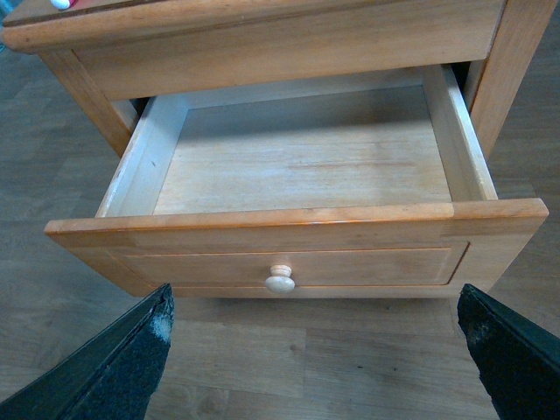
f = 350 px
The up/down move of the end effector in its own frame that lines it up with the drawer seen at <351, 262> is 10 cm down.
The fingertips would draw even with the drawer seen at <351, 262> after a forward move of 14 cm.
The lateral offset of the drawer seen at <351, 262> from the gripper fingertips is 5 cm right.
